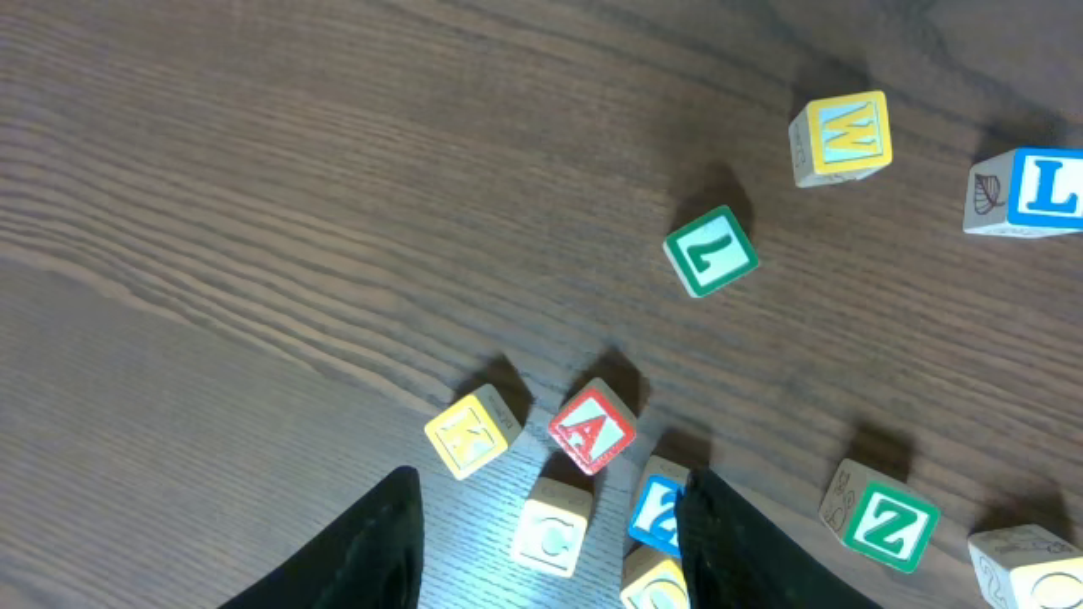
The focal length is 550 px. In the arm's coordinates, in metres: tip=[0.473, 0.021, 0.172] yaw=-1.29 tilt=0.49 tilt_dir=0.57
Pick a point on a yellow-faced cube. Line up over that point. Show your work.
Yellow-faced cube: pixel (471, 432)
Spot straight below the gripper: (593, 386)
Error right in the picture ≈ -0.055 m
Error up in the picture ≈ -0.023 m
Picture right, in the arm's axes = (cos(yaw), sin(yaw)) = (cos(-1.29), sin(-1.29)) = (0.277, -0.961)
Picture up, in the arm's axes = (-sin(yaw), cos(yaw)) = (0.961, 0.277)
Move = error right * picture right + error up * picture up = -0.055 * (0.277, -0.961) + (-0.023) * (0.961, 0.277) = (-0.037, 0.046) m
Target = tip + move = (0.473, 0.021) + (-0.037, 0.046) = (0.436, 0.067) m
Distance to move = sqrt((-0.037)^2 + 0.046^2) = 0.059 m
Lined up before moving (within 0.02 m)? 0.059 >= 0.02, so no
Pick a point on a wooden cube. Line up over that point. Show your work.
Wooden cube: pixel (550, 532)
Spot straight below the gripper: (593, 386)
Error right in the picture ≈ -0.018 m
Error up in the picture ≈ -0.066 m
Picture right, in the arm's axes = (cos(yaw), sin(yaw)) = (cos(-1.29), sin(-1.29)) = (0.277, -0.961)
Picture up, in the arm's axes = (-sin(yaw), cos(yaw)) = (0.961, 0.277)
Move = error right * picture right + error up * picture up = -0.018 * (0.277, -0.961) + (-0.066) * (0.961, 0.277) = (-0.068, -0.001) m
Target = tip + move = (0.473, 0.021) + (-0.068, -0.001) = (0.405, 0.020) m
Distance to move = sqrt((-0.068)^2 + (-0.001)^2) = 0.068 m
Lined up before moving (within 0.02 m)? 0.068 >= 0.02, so no
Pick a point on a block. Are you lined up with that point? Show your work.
Block: pixel (840, 129)
Spot straight below the gripper: (593, 386)
Error right in the picture ≈ 0.099 m
Error up in the picture ≈ 0.108 m
Picture right, in the arm's axes = (cos(yaw), sin(yaw)) = (cos(-1.29), sin(-1.29)) = (0.277, -0.961)
Picture up, in the arm's axes = (-sin(yaw), cos(yaw)) = (0.961, 0.277)
Move = error right * picture right + error up * picture up = 0.099 * (0.277, -0.961) + 0.108 * (0.961, 0.277) = (0.131, -0.065) m
Target = tip + move = (0.473, 0.021) + (0.131, -0.065) = (0.604, -0.044) m
Distance to move = sqrt(0.131^2 + (-0.065)^2) = 0.146 m
Lined up (within 0.02 m)? 0.146 >= 0.02, so no
